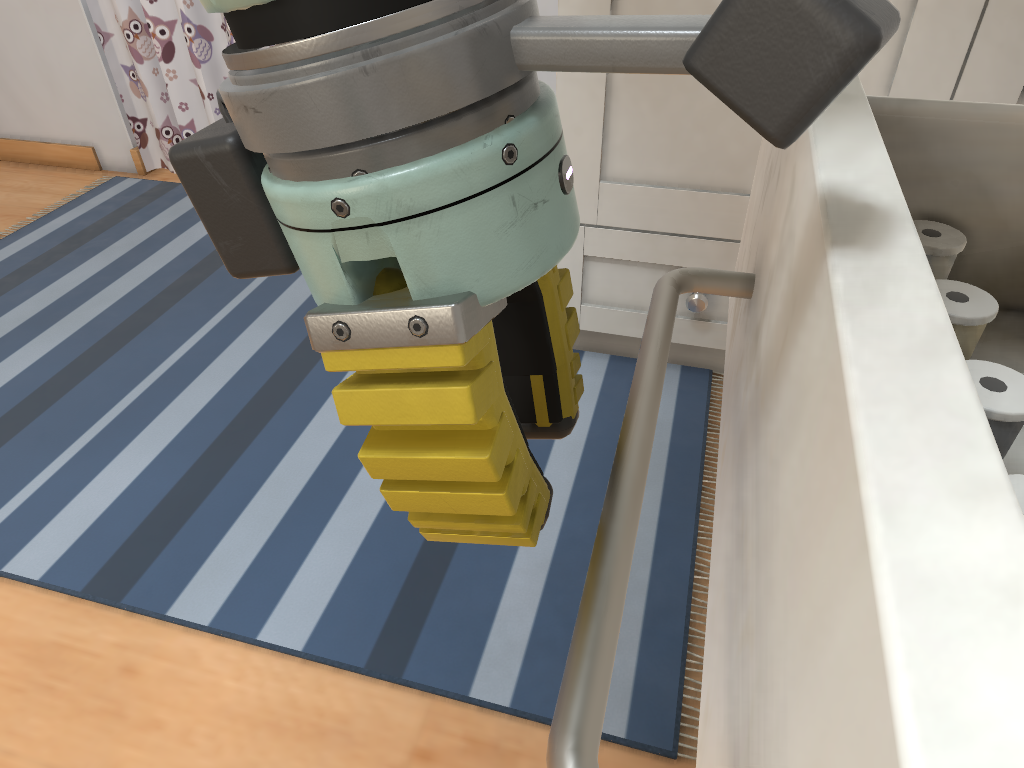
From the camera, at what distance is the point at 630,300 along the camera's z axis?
45.78 inches

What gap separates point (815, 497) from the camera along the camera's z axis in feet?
0.357

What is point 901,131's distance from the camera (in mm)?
307

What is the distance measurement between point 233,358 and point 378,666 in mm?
712

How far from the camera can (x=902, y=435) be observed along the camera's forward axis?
0.301 ft

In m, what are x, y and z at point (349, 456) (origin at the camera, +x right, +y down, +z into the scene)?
(-0.254, 0.113, 1.089)

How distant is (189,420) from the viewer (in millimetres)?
1162

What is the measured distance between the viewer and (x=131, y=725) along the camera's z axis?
0.772 metres

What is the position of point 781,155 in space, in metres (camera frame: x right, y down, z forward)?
(0.094, -0.080, 0.243)

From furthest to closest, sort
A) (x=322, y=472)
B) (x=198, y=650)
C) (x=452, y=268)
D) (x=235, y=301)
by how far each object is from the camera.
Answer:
1. (x=235, y=301)
2. (x=322, y=472)
3. (x=198, y=650)
4. (x=452, y=268)

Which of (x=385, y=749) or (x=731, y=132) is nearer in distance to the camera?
(x=385, y=749)

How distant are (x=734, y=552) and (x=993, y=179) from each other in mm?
233

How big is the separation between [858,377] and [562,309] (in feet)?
0.393

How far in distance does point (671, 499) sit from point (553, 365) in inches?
33.19

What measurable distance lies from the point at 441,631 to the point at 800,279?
30.66 inches

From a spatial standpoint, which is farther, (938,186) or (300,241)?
(938,186)

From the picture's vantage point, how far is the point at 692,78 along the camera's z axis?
0.930m

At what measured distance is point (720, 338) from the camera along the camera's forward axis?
1151 millimetres

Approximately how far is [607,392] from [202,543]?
67.1 centimetres

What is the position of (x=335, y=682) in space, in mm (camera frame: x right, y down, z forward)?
(-204, 346, 807)

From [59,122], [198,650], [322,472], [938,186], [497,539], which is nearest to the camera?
[497,539]

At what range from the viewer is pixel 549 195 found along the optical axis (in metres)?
0.150

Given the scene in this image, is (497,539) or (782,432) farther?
(497,539)
